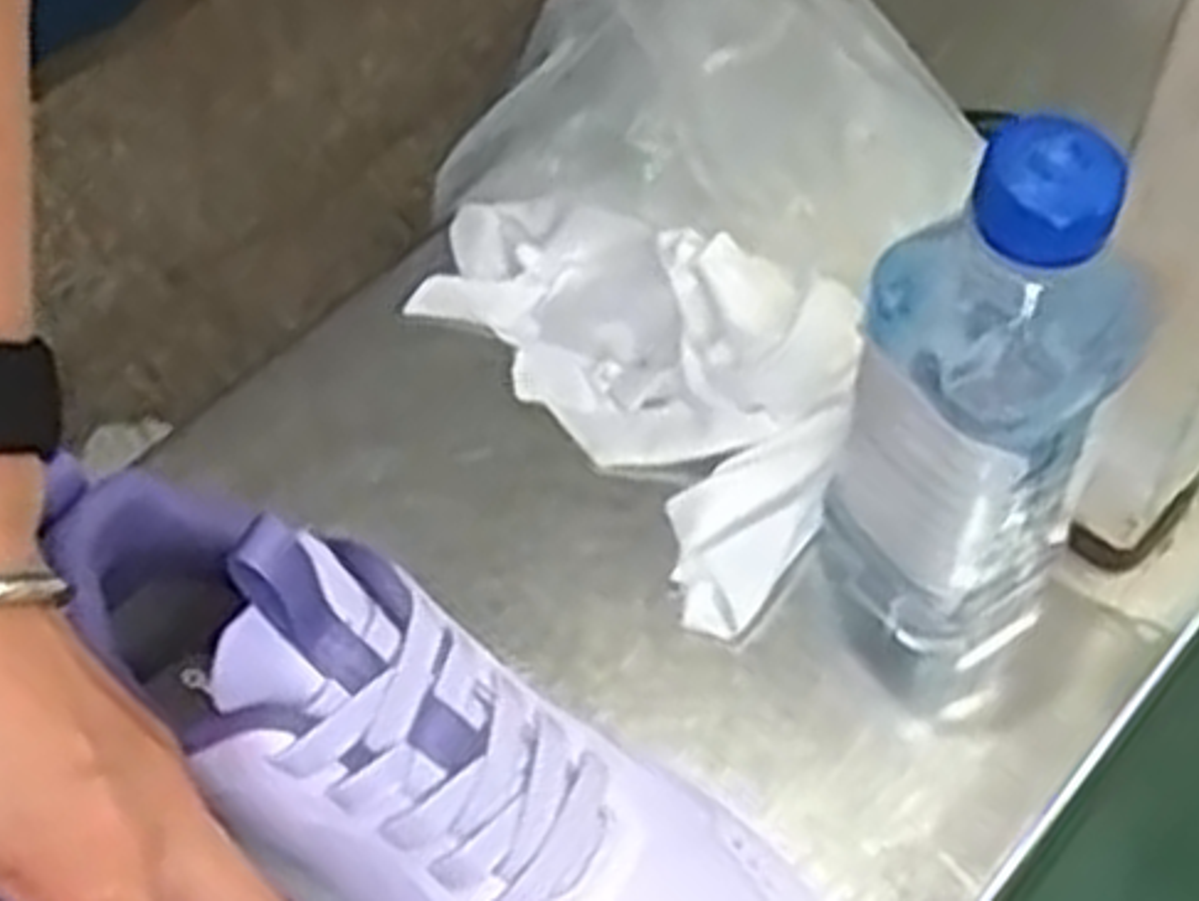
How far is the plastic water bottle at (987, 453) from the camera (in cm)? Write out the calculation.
Opposite edges: (1095, 126), (876, 677)
Actual size ≈ 14.8 cm
Size in pixels = √((1095 − 876)² + (677 − 126)²) = 593 px
Focal length ≈ 1790 px
Depth = focal length × actual size ÷ size in pixels = 1790 × 14.8 ÷ 593 = 44.7 cm
